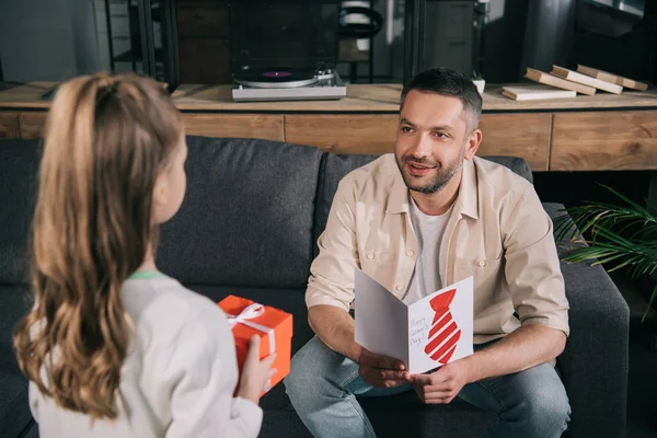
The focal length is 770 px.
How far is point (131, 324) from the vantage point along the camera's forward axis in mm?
943

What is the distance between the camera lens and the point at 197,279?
2215 millimetres

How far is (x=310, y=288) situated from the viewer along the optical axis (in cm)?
185

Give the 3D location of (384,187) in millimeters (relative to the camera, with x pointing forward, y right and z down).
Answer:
(1880, 137, -76)

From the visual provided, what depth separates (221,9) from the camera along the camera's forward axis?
3.33m

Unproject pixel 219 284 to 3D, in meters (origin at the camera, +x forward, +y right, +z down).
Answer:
(2.23, -0.31, 0.19)

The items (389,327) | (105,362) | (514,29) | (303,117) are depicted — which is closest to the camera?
(105,362)

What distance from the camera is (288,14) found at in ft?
9.50

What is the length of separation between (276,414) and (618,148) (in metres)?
1.53

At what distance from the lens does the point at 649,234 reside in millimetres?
2754

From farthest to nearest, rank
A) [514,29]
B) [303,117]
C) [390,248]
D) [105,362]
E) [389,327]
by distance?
1. [514,29]
2. [303,117]
3. [390,248]
4. [389,327]
5. [105,362]

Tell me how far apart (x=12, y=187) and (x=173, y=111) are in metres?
1.52

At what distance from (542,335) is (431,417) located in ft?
1.04

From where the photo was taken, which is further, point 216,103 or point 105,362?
point 216,103

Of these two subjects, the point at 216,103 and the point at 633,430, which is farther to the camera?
the point at 216,103

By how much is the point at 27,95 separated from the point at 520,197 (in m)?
1.92

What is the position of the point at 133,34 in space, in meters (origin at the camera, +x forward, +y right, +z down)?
(3.51, -0.89, -0.84)

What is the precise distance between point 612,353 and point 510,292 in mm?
272

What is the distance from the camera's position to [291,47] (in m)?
2.94

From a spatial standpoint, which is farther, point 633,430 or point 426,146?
point 633,430

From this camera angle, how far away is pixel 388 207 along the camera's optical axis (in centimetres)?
184

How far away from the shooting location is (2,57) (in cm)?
338

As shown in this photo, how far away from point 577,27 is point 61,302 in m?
2.62
